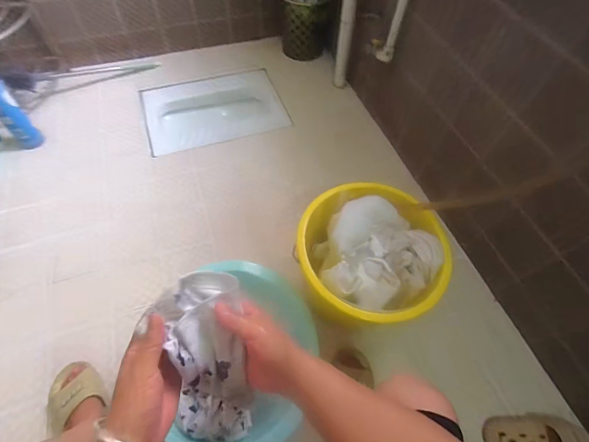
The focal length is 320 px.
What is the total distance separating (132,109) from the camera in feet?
4.253

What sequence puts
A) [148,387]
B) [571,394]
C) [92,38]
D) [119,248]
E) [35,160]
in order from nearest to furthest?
[148,387], [571,394], [119,248], [35,160], [92,38]

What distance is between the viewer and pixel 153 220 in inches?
40.99

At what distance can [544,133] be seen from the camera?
671 mm

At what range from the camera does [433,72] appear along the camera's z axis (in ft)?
3.183

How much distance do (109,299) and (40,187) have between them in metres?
0.510

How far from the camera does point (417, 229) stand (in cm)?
71.7

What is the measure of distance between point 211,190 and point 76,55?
2.849 ft

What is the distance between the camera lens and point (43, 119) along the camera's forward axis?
1.202 meters

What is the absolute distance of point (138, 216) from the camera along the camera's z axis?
1.047 meters

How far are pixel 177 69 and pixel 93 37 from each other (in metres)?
0.335

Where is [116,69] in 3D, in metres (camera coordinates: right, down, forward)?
(-0.769, -0.651, 1.383)

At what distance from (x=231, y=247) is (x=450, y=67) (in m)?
0.836

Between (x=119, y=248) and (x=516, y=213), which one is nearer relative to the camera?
(x=516, y=213)

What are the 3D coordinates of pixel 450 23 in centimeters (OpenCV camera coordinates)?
(41.6, -52.6, 85.3)

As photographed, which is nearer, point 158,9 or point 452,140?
point 452,140

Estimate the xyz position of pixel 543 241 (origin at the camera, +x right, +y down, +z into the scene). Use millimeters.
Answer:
(571, 46, 735)

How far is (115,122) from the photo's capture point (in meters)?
1.257

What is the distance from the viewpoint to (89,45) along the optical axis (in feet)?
4.343

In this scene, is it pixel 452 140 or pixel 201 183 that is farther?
pixel 201 183

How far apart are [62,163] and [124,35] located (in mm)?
631

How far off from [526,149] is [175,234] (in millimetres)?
966

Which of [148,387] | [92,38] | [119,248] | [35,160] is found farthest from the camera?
[92,38]
